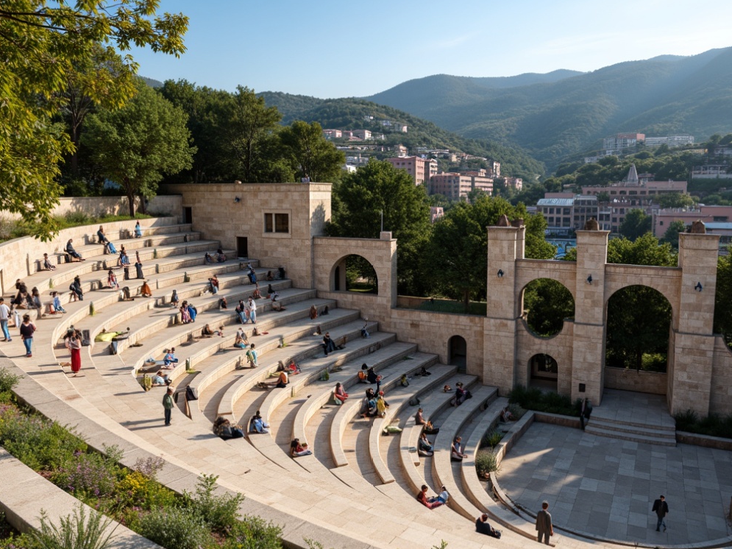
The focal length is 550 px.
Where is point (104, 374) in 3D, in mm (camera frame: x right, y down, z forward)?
(-8166, 3113, 17297)

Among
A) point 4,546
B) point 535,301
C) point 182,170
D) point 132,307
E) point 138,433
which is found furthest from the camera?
point 182,170

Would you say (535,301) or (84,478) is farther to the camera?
(535,301)

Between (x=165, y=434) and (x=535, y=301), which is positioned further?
(x=535, y=301)

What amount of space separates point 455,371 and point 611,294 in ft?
27.8

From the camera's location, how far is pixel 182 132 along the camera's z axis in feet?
119

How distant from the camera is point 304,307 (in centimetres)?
2961

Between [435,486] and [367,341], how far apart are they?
36.1ft

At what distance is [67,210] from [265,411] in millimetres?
20470

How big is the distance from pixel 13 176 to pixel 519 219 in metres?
22.9

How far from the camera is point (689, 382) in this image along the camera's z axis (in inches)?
939

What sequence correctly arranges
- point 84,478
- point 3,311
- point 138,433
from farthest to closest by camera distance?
point 3,311
point 138,433
point 84,478

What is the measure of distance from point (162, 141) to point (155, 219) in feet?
15.9

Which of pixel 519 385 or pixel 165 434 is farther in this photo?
pixel 519 385

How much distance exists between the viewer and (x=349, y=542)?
23.2ft

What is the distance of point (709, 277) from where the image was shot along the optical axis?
912 inches

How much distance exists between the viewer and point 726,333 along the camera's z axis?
25.3 metres

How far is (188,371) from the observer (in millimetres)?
20413

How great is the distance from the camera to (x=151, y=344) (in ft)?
69.3

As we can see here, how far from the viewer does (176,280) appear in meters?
28.1

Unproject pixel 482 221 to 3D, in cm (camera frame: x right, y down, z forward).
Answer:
(636, -288, 2986)

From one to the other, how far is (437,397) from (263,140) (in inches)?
1092

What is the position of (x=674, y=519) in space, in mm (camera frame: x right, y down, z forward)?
(9707, 7705, 17258)
